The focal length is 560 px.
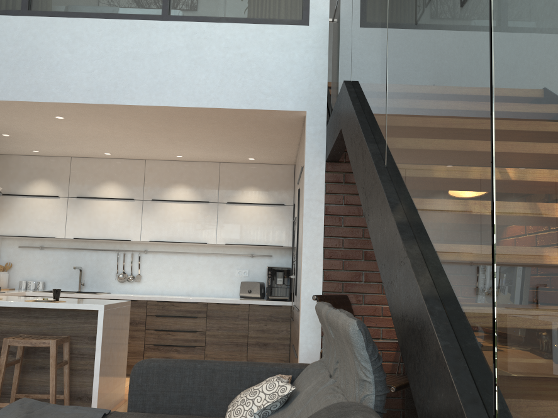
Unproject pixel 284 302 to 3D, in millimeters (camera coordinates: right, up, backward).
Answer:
(53, -994, -5956)

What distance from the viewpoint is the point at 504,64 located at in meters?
1.07

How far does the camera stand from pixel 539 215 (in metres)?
0.91

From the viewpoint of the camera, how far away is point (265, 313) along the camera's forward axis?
5954 millimetres

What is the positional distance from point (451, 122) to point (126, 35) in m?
3.65

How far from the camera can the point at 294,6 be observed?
14.8ft

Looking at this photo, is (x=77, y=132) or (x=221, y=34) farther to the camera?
(x=77, y=132)

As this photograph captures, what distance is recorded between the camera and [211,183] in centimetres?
639

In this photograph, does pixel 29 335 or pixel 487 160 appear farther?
pixel 29 335

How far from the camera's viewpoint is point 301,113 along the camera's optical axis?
174 inches

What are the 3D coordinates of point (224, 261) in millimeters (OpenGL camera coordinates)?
(-649, -618, -6595)

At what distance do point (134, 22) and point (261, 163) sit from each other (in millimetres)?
2382

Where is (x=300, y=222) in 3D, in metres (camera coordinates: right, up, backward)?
(0.18, -0.12, -4.70)

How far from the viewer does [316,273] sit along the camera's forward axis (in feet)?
13.8

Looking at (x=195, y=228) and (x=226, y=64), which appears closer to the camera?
(x=226, y=64)

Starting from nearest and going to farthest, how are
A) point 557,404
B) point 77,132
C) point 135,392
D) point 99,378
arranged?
point 557,404, point 135,392, point 99,378, point 77,132

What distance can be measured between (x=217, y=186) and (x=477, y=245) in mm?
5340

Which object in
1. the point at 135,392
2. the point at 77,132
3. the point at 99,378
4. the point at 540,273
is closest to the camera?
the point at 540,273

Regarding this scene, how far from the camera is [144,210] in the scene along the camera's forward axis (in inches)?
250

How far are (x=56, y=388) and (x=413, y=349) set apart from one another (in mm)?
3237

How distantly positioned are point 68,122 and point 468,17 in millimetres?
4332

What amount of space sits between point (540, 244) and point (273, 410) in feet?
6.06

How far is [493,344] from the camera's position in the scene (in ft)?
3.52
